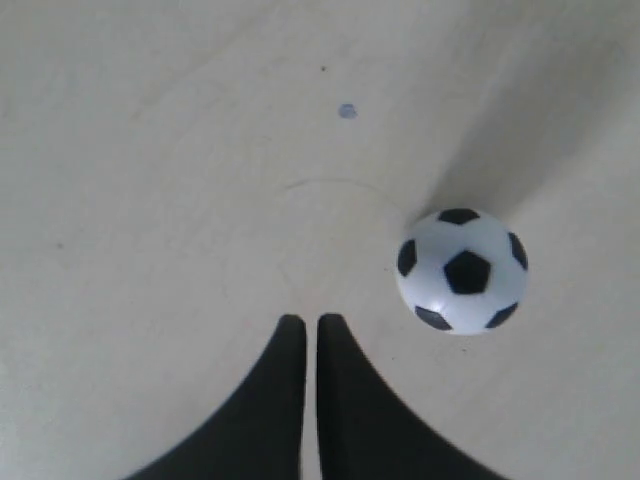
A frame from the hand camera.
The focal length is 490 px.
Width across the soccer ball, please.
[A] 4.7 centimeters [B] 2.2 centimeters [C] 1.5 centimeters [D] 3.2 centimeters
D
